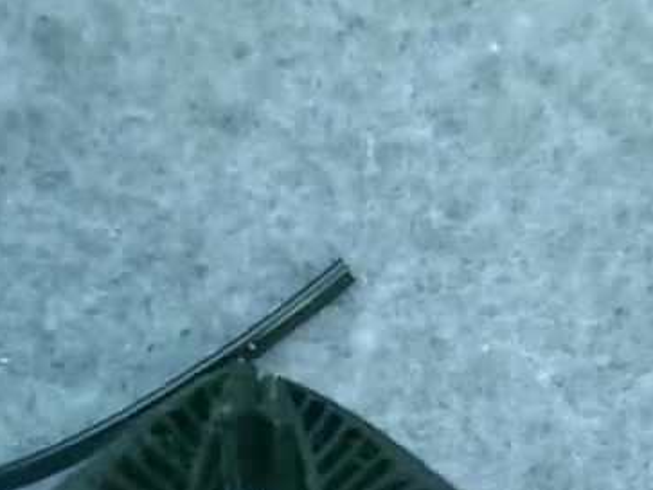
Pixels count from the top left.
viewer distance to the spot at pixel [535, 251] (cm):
13.4
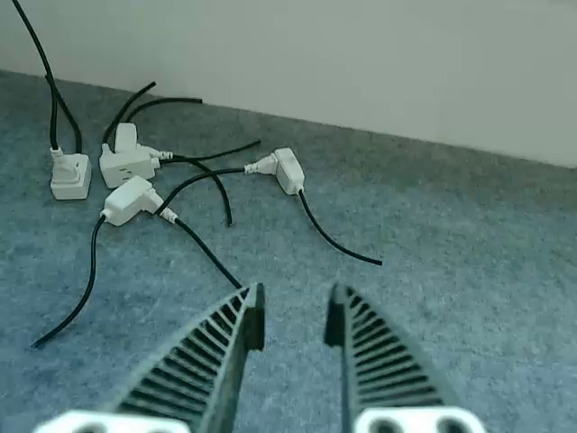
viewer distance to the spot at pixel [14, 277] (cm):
33.5
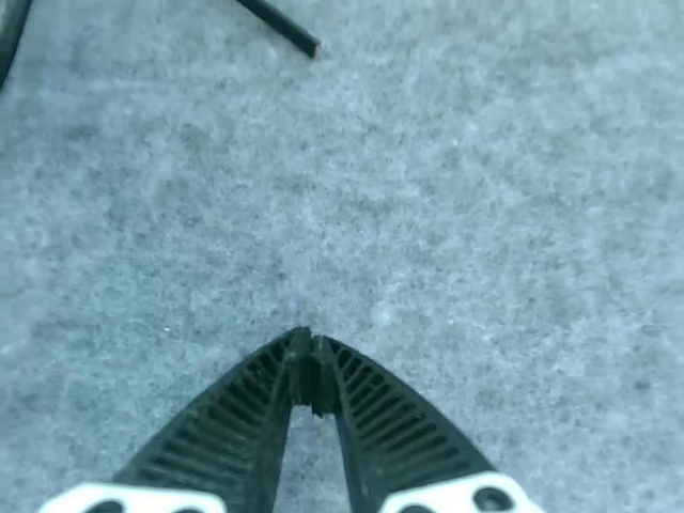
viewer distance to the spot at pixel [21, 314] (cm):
13.9
